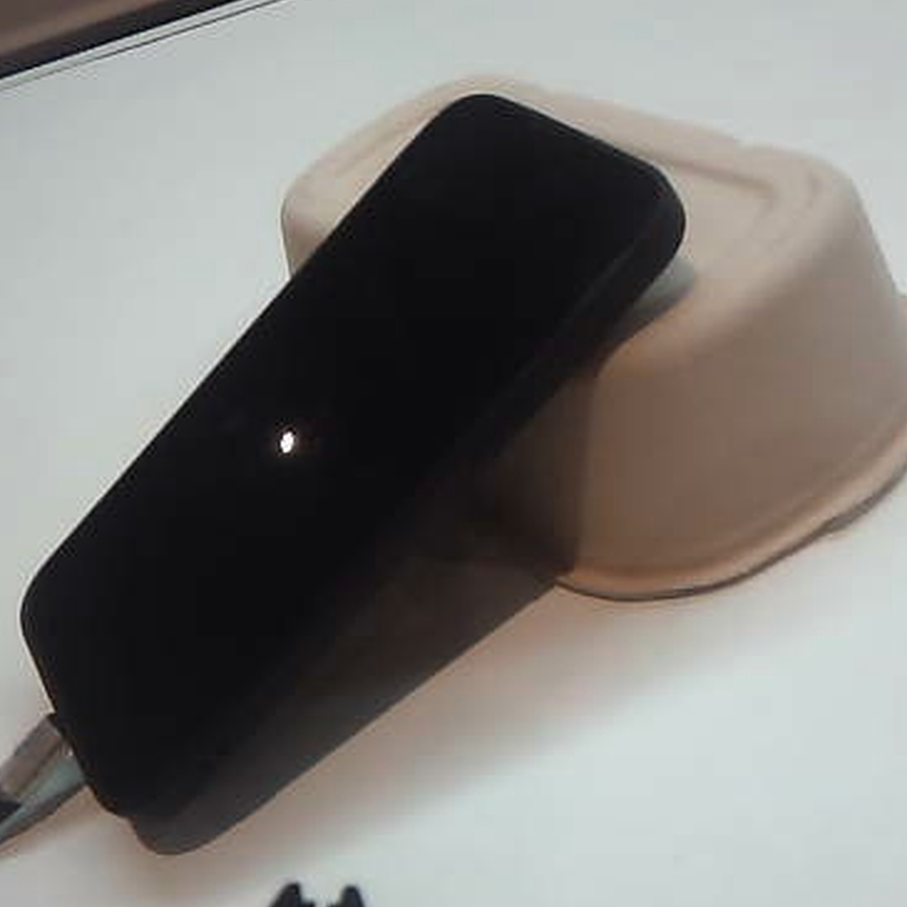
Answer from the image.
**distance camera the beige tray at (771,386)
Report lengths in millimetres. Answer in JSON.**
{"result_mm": 226}

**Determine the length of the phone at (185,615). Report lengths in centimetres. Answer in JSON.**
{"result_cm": 16.5}

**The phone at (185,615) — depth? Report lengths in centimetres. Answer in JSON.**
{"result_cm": 23.3}

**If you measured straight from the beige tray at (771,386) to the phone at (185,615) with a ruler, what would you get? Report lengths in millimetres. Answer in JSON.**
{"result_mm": 128}

